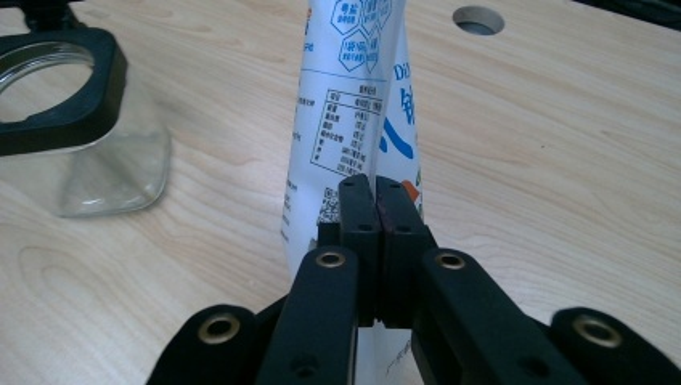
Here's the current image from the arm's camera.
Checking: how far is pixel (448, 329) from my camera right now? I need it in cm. 6.0 cm
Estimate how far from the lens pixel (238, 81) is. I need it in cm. 28.7 cm
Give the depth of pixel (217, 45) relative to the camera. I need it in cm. 31.1 cm
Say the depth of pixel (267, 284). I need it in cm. 19.8 cm
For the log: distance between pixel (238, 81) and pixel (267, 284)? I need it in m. 0.175 m
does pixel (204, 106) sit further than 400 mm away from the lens nope
